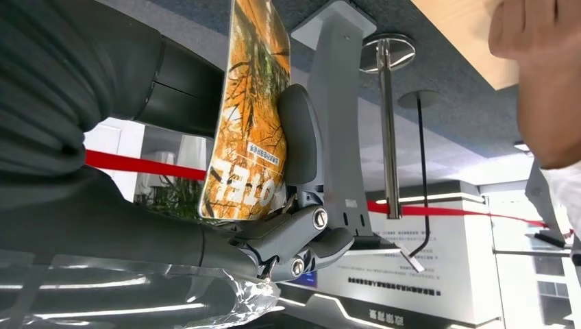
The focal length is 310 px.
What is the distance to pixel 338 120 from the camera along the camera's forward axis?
140.7cm

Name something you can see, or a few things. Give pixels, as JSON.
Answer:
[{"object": "orange-printed card", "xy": [249, 116]}]

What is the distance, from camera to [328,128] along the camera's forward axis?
1358mm
